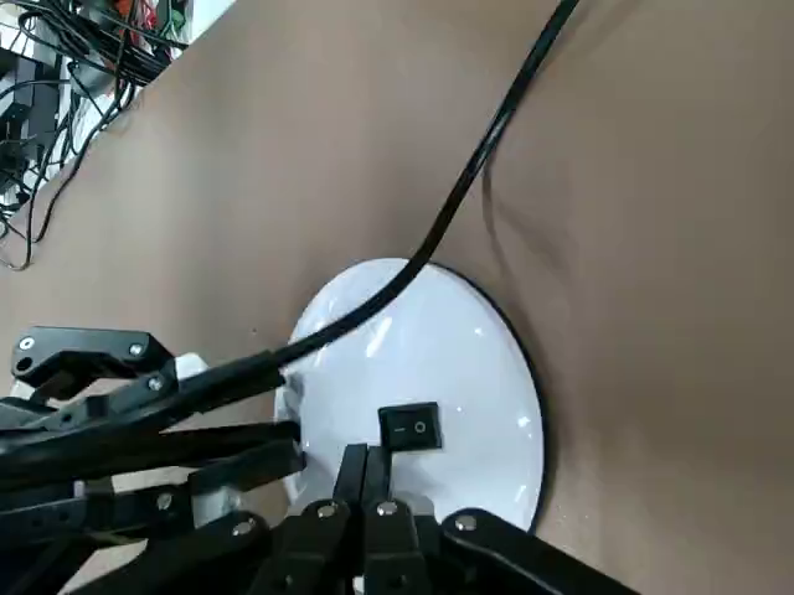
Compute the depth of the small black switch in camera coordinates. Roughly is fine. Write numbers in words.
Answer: Eighteen centimetres.
